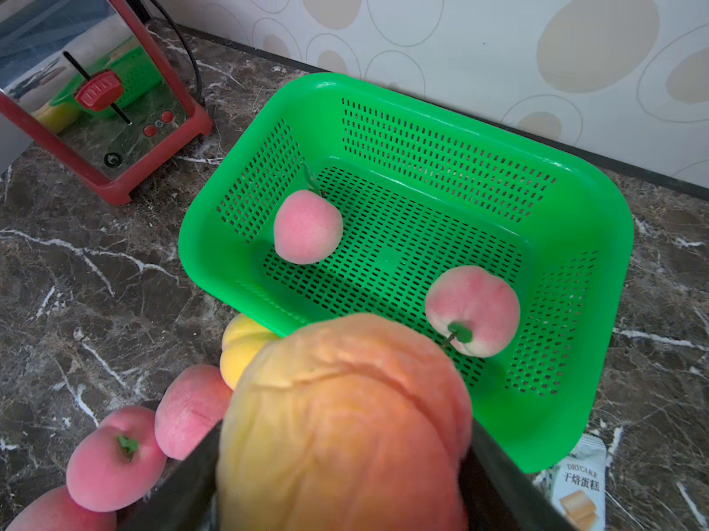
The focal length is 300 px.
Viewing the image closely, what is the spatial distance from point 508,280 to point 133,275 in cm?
46.6

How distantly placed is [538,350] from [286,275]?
27.1 centimetres

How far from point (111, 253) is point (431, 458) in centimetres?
47.9

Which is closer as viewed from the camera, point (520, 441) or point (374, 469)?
point (374, 469)

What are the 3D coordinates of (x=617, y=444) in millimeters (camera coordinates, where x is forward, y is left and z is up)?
(293, -251, -159)

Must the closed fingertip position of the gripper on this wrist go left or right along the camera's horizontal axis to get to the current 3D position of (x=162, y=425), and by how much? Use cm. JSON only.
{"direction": "left", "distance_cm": 16.6}

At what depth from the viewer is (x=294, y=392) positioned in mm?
71

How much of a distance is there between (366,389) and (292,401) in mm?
18

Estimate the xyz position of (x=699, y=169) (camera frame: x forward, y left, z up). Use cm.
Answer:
(38.2, -43.1, 11.2)

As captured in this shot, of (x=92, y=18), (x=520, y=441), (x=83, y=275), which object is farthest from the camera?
(x=83, y=275)

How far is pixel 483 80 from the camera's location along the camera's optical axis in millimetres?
415

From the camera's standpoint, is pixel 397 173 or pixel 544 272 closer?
pixel 544 272

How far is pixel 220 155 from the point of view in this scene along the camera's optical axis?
436 mm

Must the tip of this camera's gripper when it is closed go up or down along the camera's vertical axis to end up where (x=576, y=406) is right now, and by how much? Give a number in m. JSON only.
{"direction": "down", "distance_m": 0.044}

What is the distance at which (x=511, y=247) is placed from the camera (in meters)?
0.358

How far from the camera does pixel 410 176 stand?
379 millimetres

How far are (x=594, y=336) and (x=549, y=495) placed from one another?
15.0 centimetres

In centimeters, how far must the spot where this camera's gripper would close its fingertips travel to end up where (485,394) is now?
25.5

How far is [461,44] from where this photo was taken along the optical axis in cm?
39.2

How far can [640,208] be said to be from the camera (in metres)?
0.370

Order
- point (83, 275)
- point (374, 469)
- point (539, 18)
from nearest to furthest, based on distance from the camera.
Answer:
point (374, 469) < point (539, 18) < point (83, 275)

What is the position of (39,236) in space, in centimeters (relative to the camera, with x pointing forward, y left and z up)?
(40.9, 44.6, 3.8)

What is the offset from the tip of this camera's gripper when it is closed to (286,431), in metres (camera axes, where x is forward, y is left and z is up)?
(-0.029, 0.013, 0.015)

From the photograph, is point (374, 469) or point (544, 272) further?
point (544, 272)

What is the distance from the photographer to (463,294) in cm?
26.8

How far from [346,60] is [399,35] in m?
0.099

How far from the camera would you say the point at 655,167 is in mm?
402
